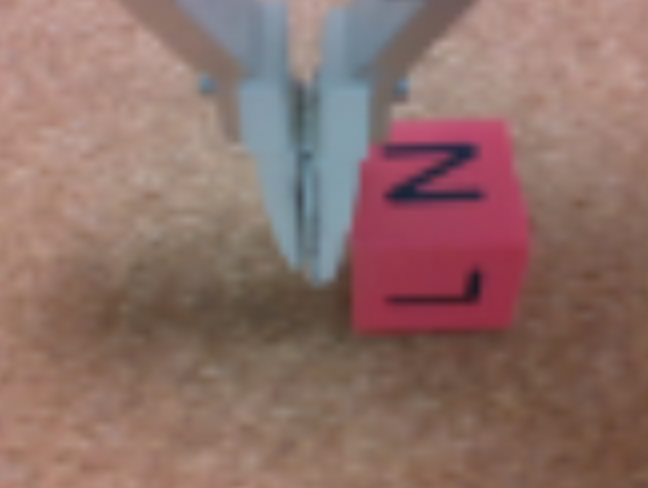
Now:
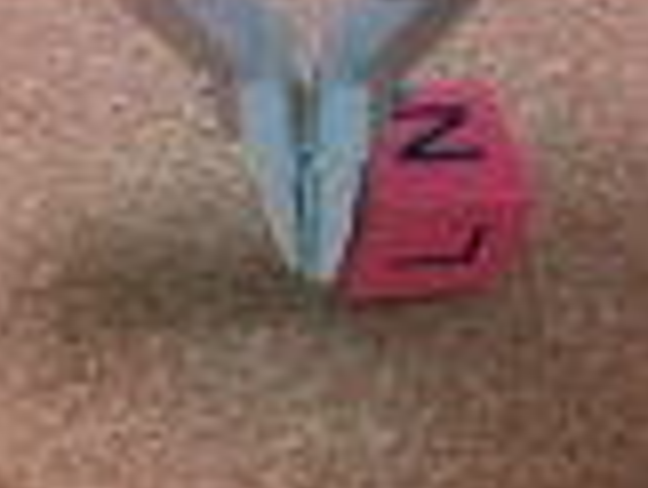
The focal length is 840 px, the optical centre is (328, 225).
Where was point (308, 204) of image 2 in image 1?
moved
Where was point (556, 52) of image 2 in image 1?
out of view
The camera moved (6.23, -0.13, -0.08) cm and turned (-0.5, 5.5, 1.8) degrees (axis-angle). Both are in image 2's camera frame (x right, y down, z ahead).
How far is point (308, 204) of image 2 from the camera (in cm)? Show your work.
In image 1: it moved, so can't triangulate
Depth by eye ≈ 16.9 cm
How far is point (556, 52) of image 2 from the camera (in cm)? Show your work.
In image 1: out of view, so can't triangulate
Depth by eye ≈ 24.2 cm
